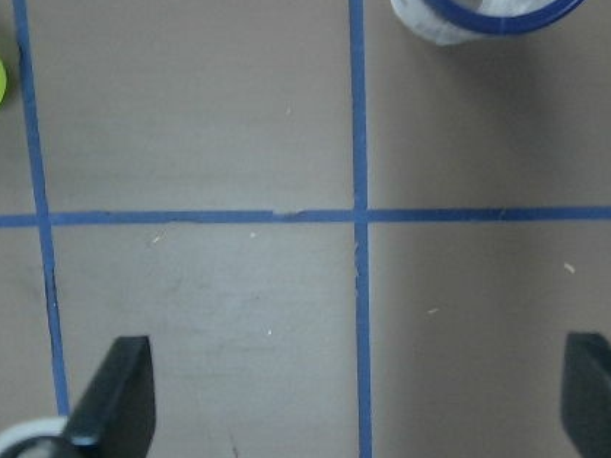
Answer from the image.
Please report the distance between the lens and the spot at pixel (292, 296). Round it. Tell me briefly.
I'd say 51 centimetres.

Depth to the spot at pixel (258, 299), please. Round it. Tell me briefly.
Its depth is about 51 centimetres.

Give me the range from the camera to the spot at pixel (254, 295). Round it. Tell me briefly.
I'd estimate 51 centimetres.

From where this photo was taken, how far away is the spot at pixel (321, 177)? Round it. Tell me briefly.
I'd estimate 48 centimetres.

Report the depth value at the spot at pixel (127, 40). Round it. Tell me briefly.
47 centimetres from the camera.

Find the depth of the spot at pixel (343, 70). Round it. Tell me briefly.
Depth: 46 centimetres.

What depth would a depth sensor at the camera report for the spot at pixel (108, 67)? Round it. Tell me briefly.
Depth: 48 centimetres.

